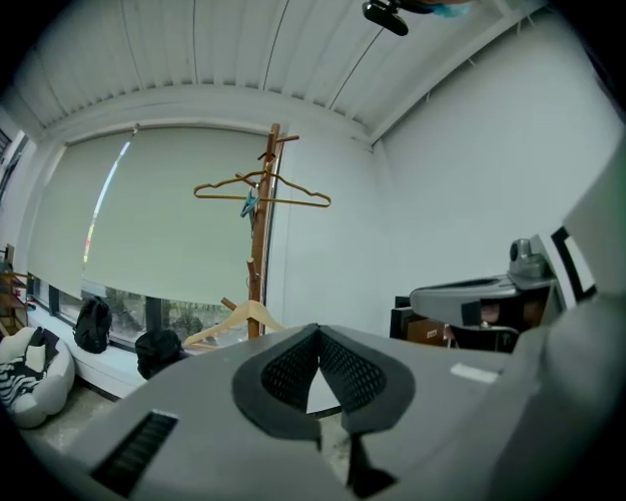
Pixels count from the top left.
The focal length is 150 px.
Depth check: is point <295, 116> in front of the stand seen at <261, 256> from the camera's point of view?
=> No
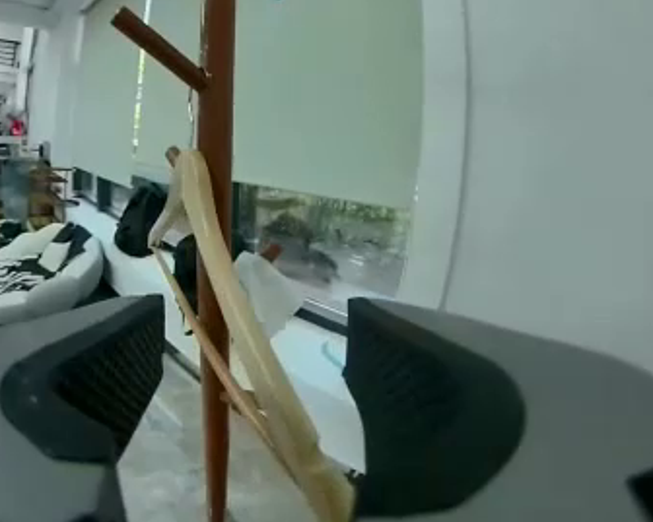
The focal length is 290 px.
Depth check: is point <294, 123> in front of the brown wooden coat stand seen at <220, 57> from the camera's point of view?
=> No
